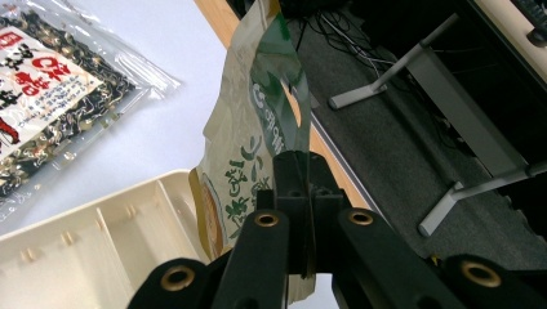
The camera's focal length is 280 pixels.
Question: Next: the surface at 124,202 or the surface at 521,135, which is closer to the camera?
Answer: The surface at 124,202.

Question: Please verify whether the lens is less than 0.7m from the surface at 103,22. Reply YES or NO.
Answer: YES.

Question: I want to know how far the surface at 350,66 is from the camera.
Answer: 1.72m.

